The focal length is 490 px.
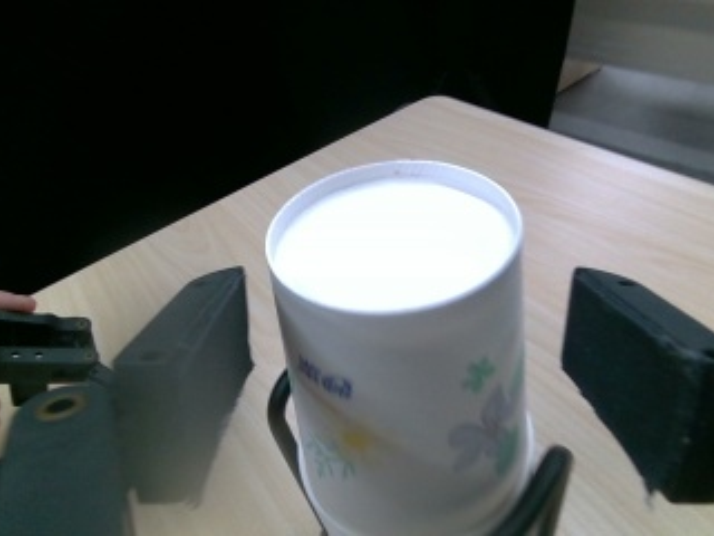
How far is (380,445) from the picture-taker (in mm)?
106

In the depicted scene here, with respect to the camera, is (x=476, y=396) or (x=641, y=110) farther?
(x=641, y=110)

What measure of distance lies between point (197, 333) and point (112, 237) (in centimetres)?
76.5

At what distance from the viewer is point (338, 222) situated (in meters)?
0.115

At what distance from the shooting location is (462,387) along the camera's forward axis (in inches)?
3.96

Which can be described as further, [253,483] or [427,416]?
[253,483]

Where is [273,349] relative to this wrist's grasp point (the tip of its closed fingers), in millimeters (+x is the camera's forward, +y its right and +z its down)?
(227, -69, 50)

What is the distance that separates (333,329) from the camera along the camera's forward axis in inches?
3.75

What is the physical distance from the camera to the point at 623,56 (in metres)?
1.533

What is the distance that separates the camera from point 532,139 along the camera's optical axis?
486mm

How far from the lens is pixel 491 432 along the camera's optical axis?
0.110 metres

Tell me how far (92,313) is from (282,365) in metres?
0.186

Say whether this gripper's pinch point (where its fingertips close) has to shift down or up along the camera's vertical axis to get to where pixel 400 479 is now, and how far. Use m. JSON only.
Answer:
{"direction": "down", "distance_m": 0.042}

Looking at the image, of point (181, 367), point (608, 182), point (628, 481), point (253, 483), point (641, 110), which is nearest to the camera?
point (181, 367)

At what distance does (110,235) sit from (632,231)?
2.311ft

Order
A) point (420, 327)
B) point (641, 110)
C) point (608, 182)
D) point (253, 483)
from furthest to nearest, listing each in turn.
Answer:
point (641, 110), point (608, 182), point (253, 483), point (420, 327)

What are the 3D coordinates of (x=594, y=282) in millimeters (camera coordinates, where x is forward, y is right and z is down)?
(91, 45, 3)

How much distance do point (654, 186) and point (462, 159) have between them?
0.557 feet

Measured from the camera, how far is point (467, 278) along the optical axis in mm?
95

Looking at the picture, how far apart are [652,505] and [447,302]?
214 millimetres

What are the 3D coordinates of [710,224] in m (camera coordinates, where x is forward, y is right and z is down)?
(0.360, 0.268, -0.033)

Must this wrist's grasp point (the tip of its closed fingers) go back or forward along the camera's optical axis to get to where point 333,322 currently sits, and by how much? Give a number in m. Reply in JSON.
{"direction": "back", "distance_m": 0.018}

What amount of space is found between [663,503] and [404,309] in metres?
0.221

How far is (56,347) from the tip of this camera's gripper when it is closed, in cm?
22.3

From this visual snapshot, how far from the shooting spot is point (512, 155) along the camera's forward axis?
472 mm

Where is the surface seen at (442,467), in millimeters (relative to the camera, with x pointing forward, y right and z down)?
(108, 19, 45)

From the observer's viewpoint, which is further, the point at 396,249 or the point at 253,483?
the point at 253,483
